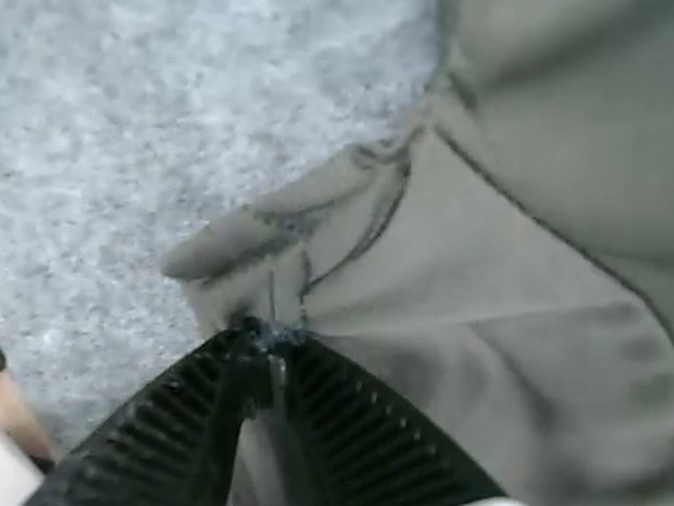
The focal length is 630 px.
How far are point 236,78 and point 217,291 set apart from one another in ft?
0.129

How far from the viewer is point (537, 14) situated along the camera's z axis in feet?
0.300

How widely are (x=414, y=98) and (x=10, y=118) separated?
0.223 feet

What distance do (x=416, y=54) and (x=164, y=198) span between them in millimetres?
50

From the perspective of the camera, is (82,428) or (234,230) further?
(82,428)

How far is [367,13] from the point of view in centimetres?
9.4

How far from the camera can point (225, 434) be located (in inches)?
4.10

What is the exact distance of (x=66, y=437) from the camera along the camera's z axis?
0.139 m

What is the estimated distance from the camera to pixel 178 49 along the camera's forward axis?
0.324ft

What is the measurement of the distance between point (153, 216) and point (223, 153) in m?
0.018

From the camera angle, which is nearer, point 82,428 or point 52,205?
point 52,205

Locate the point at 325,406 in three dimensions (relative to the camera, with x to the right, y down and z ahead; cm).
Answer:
(-0.2, 2.5, 10.4)

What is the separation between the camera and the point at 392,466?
9.2 centimetres

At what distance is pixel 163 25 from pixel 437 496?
8.0 centimetres

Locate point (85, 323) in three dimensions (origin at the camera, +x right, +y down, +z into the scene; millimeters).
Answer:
(-50, 14, 125)

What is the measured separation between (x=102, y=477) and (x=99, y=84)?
0.061m

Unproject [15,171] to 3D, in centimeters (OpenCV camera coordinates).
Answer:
(-5.7, -1.4, 11.0)

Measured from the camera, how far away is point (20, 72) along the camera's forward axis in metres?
0.102

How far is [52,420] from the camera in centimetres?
13.7

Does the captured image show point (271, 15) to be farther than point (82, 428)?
No

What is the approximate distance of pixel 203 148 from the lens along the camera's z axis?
0.349ft
